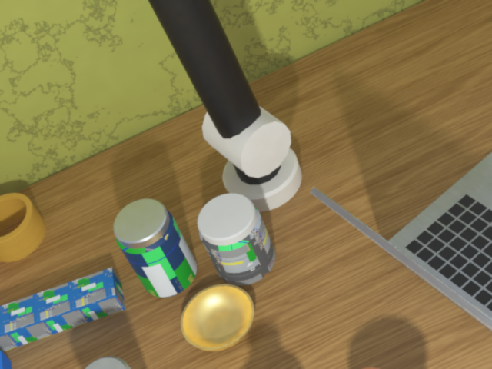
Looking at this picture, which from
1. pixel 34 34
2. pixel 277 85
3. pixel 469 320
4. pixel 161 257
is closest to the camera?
pixel 469 320

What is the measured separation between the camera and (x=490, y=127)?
49.00 inches

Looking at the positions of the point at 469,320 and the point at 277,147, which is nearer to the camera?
the point at 469,320

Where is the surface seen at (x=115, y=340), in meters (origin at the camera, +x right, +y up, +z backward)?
(-0.171, -0.204, -1.179)

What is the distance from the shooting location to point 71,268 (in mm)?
1283

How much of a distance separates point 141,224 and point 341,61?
1.548 feet

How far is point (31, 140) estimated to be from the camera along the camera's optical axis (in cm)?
137.8

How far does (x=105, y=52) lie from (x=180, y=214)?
26.4cm

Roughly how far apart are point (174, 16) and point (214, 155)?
1.217 feet

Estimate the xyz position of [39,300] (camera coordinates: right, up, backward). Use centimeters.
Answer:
(-27.8, -15.6, -121.0)

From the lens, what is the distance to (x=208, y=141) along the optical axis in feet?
4.020

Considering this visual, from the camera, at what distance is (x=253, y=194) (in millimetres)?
1234

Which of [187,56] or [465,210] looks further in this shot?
[465,210]

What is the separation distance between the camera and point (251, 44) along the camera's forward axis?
4.614 feet

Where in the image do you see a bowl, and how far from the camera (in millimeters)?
(217, 317), 1153 millimeters

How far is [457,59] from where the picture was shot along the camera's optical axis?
1349 millimetres

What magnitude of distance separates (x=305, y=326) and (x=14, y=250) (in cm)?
46.1

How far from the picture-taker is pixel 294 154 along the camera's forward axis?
1.266 m
